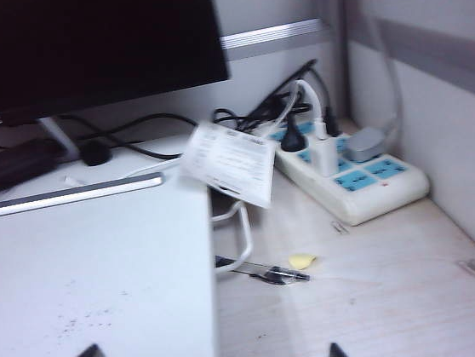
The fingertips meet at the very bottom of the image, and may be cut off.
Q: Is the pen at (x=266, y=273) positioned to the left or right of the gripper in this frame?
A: Relative to the gripper, the pen at (x=266, y=273) is on the right.
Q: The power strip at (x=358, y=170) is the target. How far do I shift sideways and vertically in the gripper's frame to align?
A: The alignment correction needed for the power strip at (x=358, y=170) in gripper coordinates is 11.9 centimeters to the right and 11.5 centimeters down.
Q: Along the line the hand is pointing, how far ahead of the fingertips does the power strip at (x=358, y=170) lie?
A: The approach-axis offset between the TCP and the power strip at (x=358, y=170) is 32.1 centimeters.
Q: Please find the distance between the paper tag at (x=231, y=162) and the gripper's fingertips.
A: Right now, the paper tag at (x=231, y=162) is 36.4 centimeters from the gripper tips.
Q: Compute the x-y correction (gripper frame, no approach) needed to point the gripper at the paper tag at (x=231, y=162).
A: The in-plane displacement from the gripper axis to the paper tag at (x=231, y=162) amounts to 2.3 centimeters to the left and 11.7 centimeters down.
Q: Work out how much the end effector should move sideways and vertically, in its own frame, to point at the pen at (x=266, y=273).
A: To line the gripper up with the pen at (x=266, y=273) in its own frame, it should move 1.7 centimeters to the right and 16.8 centimeters down.
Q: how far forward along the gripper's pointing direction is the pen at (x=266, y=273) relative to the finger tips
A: Moving straight along its axis, the tool tip reaches the level of the pen at (x=266, y=273) after 21.2 centimeters.
